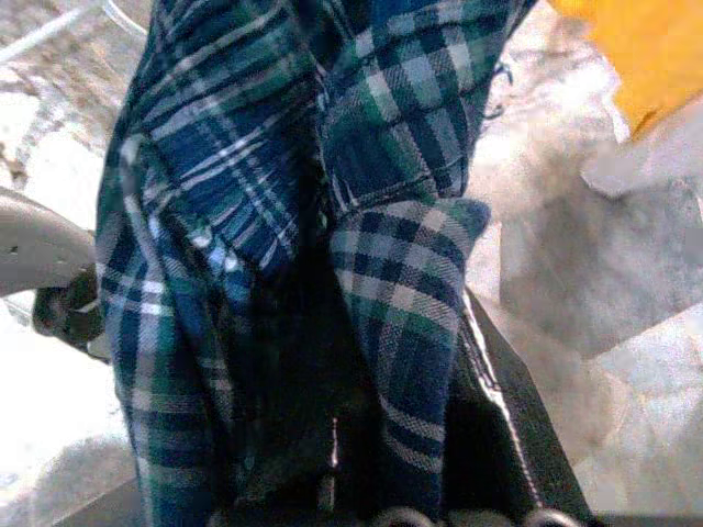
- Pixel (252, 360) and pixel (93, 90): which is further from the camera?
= pixel (93, 90)
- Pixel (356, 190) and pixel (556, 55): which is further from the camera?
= pixel (556, 55)
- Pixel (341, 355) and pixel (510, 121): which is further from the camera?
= pixel (510, 121)
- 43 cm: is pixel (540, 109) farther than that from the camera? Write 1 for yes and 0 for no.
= 1
